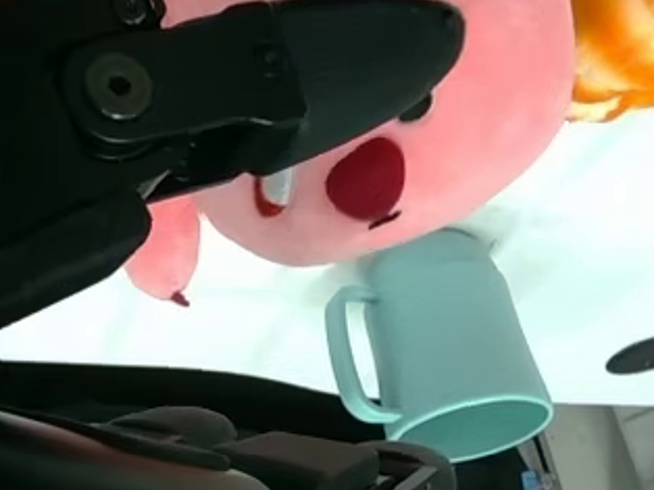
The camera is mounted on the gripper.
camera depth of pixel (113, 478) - 0.072 m.
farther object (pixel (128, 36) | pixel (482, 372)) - Pixel (482, 372).
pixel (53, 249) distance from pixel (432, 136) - 0.127 m.
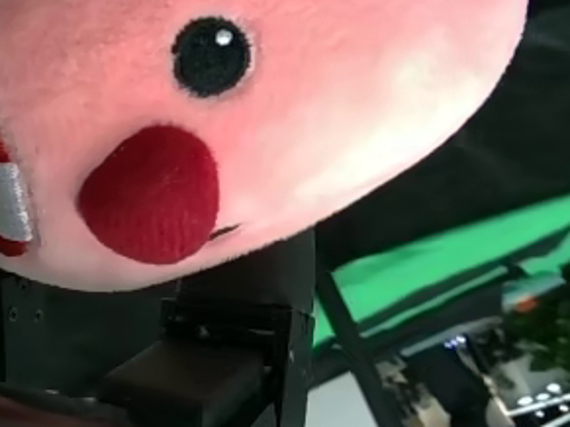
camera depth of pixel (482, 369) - 4.741 m.
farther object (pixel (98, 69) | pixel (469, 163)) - Pixel (469, 163).
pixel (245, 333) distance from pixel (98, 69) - 0.059 m.
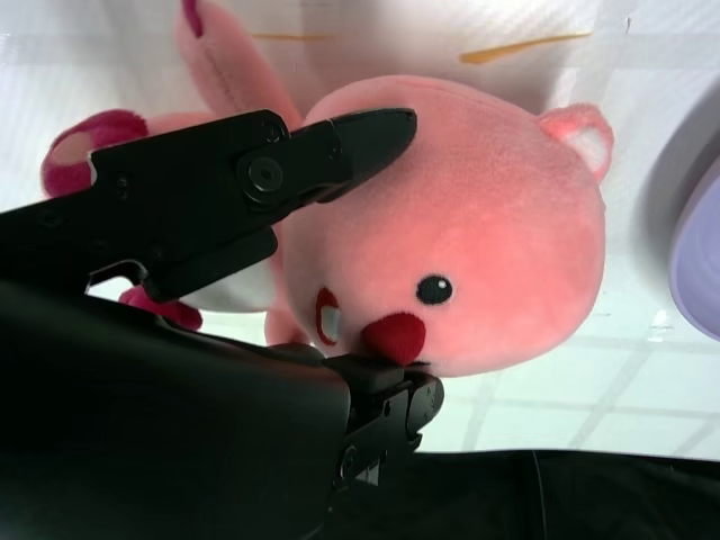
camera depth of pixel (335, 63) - 0.168 m.
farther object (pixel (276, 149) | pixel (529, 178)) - Pixel (529, 178).
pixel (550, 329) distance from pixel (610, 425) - 0.286 m.
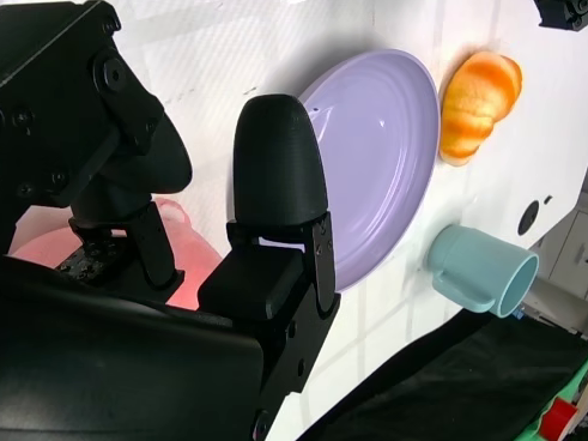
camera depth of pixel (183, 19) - 0.241 m.
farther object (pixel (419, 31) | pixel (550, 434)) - Pixel (550, 434).
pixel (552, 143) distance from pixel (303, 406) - 0.500 m.
